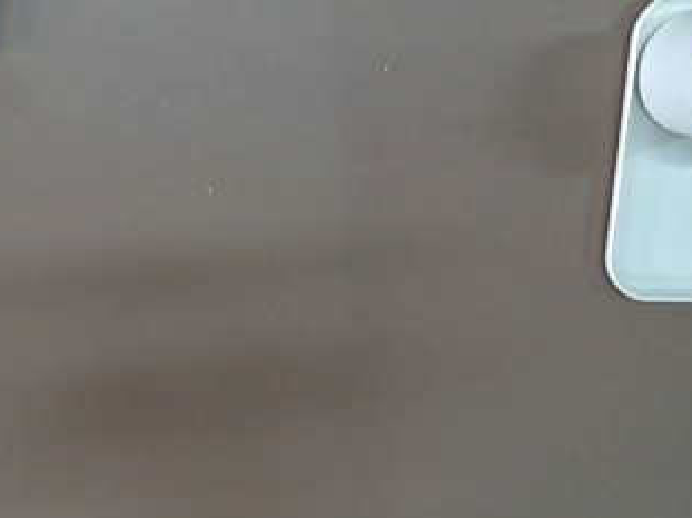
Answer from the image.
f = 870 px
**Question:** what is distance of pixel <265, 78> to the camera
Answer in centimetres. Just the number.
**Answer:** 57.7

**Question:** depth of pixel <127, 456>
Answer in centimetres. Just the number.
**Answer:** 61.8

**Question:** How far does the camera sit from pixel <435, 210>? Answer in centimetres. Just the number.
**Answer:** 62.0

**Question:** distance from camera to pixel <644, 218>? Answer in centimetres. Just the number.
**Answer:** 65.1

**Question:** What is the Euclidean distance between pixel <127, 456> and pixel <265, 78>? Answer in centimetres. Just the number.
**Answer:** 28.9

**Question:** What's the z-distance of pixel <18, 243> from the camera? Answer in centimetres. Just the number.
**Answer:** 57.0

